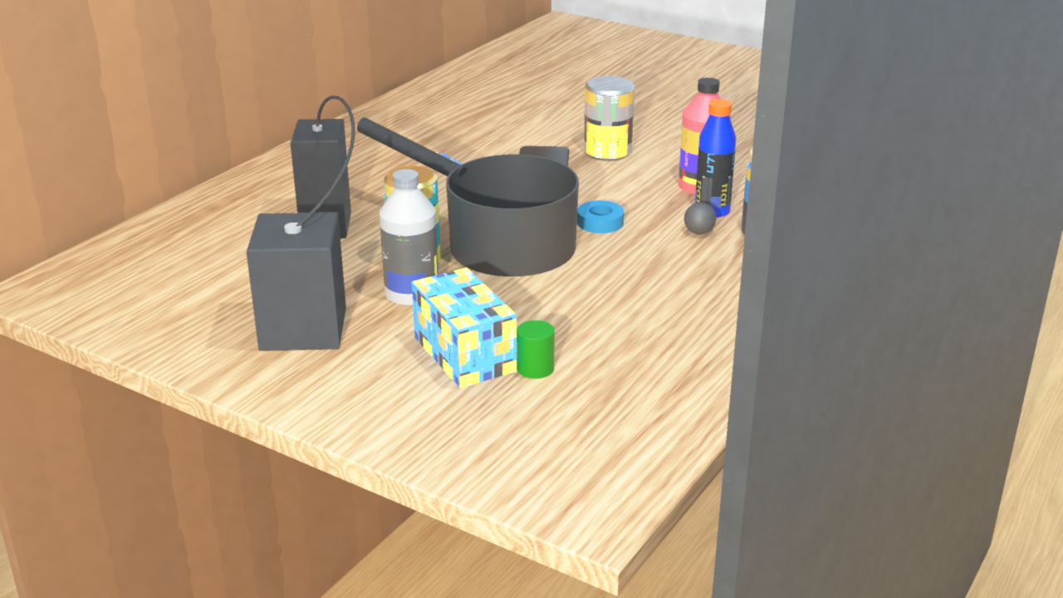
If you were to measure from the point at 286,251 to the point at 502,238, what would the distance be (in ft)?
0.98

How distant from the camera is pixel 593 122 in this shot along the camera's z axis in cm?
191.0

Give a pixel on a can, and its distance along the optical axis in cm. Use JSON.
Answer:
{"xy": [609, 118], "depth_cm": 189.7}

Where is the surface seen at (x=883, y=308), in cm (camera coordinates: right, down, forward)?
(34.1, 0.9, 124.6)

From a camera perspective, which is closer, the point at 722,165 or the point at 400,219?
the point at 400,219

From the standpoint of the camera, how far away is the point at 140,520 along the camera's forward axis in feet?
6.45

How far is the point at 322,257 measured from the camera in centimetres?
141.2

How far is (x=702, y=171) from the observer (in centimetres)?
174.2

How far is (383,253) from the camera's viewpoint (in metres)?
1.55

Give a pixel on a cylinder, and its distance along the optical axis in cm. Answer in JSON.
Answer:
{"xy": [536, 349], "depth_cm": 139.9}

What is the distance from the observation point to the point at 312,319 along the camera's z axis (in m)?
1.45

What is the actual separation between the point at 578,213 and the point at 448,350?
0.41 meters

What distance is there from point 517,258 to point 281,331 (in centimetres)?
31.9

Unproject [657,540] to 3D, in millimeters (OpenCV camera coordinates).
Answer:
(119, 227, 1212)

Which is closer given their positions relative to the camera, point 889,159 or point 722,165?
point 889,159

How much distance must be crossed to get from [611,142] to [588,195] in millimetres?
128

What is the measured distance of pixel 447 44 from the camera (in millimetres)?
2321

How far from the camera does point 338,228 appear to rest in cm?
148.6

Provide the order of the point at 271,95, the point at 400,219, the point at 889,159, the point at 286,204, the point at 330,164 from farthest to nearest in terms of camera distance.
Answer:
1. the point at 271,95
2. the point at 286,204
3. the point at 330,164
4. the point at 400,219
5. the point at 889,159
